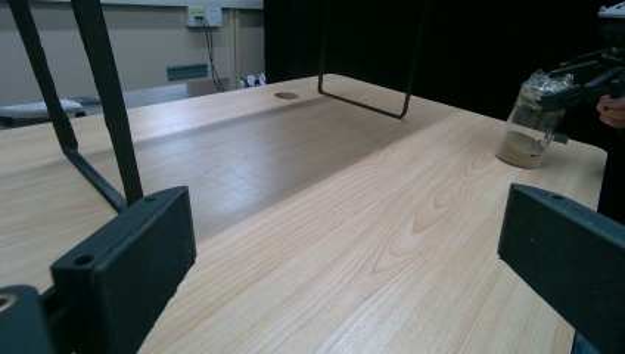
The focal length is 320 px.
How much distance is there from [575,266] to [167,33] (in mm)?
1825

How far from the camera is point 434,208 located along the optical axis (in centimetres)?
40.0

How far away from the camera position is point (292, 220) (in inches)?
13.90

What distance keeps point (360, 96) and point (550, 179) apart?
46.6 centimetres

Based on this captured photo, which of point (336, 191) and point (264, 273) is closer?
point (264, 273)

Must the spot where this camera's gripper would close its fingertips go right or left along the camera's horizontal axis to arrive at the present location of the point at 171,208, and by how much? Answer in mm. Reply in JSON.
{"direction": "left", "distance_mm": 44}

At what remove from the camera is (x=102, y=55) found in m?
0.253

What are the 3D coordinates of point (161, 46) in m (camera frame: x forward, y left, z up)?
(1.565, 0.741, 0.645)

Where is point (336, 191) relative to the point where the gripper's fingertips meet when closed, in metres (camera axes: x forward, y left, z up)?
(0.303, -0.022, -0.010)

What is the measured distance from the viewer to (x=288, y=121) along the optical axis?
62.5 centimetres

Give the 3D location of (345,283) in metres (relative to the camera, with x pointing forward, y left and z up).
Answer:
(0.280, -0.029, -0.092)

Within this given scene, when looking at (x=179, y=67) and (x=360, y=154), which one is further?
(x=179, y=67)

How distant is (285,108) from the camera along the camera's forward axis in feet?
2.282

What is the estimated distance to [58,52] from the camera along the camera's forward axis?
1.292 m

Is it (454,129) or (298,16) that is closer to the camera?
(454,129)

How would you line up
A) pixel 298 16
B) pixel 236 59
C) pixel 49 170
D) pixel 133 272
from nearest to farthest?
pixel 133 272
pixel 49 170
pixel 298 16
pixel 236 59

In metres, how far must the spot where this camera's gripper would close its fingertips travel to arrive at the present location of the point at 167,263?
0.059

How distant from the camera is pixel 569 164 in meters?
0.556

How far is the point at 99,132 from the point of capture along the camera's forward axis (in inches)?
20.19

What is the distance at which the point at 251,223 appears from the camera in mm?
341

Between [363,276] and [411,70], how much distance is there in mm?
523

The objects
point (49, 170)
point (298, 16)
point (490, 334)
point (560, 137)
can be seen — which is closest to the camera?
point (490, 334)

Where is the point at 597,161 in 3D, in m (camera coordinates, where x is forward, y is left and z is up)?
(0.579, -0.520, 0.030)

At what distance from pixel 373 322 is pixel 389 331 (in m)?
0.013

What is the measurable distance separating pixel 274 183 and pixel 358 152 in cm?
17.5

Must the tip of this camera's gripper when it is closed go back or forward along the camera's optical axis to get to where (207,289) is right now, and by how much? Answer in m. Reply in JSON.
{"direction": "forward", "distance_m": 0.147}

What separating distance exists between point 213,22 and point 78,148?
145.4 cm
